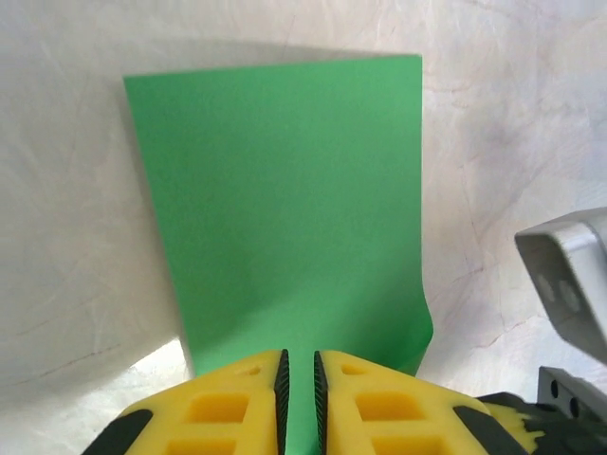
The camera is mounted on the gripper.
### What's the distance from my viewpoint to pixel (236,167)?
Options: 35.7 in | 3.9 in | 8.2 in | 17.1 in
3.9 in

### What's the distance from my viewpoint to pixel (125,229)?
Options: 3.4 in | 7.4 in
3.4 in

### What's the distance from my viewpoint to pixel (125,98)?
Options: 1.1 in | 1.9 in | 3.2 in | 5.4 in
3.2 in

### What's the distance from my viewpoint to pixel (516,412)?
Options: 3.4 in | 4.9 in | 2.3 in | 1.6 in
4.9 in

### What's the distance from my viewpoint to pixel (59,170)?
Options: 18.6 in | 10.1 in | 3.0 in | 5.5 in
3.0 in

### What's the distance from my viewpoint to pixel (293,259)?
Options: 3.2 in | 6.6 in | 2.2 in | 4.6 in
4.6 in

